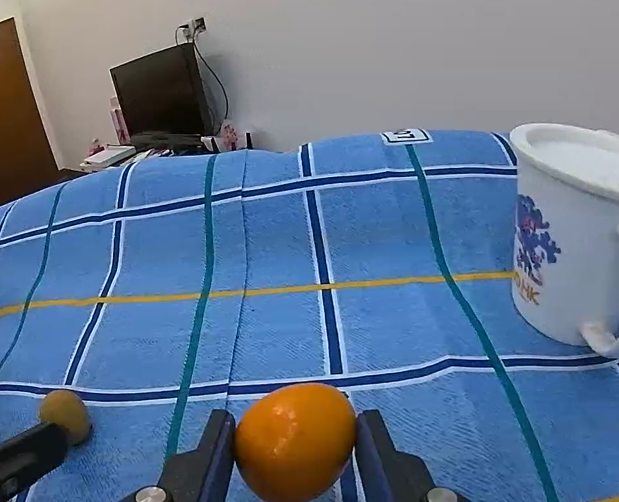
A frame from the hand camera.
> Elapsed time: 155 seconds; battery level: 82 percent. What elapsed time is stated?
155 seconds.
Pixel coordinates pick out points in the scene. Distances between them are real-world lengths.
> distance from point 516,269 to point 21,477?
Straight line: 24.8 centimetres.
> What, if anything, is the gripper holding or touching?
A round, orange, fruit-like object.
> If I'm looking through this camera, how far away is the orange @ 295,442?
The depth is 9.7 centimetres.
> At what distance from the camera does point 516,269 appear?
Point 516,269 sits about 20.2 centimetres away.
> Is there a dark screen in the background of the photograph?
Yes, there is.
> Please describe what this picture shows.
A gripper is positioned over a blue checked cloth with a round orange object between its jaws, a white mug to the right, and a dark screen near the wall in the background.
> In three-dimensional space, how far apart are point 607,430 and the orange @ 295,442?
14.5 centimetres
